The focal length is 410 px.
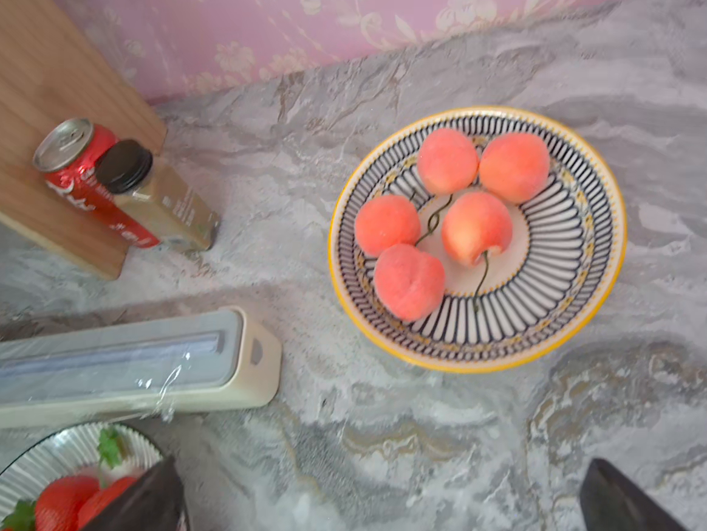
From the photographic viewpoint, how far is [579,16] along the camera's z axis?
39.3 centimetres

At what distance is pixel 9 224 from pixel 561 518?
0.443 meters

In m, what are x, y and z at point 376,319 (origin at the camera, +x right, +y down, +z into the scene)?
(0.017, 0.036, 0.294)

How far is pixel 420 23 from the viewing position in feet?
1.438

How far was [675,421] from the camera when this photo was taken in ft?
0.753

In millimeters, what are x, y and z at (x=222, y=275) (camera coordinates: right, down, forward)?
(-120, 8, 388)

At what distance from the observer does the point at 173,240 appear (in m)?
0.389

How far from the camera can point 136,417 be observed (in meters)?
0.340

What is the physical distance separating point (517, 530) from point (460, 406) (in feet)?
0.229

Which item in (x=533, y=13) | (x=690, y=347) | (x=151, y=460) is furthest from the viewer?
(x=533, y=13)

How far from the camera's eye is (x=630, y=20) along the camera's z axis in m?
0.371

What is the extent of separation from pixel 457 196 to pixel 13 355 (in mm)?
366

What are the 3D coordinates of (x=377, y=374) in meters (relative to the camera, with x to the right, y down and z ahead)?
(0.019, 0.073, 0.301)

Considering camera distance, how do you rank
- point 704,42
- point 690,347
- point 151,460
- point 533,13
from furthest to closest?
point 533,13 → point 704,42 → point 151,460 → point 690,347

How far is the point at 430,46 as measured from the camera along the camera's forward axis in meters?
0.443

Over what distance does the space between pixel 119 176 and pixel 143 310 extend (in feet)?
0.429

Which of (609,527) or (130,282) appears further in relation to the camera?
(130,282)

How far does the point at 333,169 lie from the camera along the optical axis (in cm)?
40.5

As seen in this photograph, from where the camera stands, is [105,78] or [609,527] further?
[105,78]

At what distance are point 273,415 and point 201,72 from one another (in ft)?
1.376

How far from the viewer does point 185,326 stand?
0.292m

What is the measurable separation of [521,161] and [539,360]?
0.130m

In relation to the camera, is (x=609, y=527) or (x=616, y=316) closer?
(x=609, y=527)
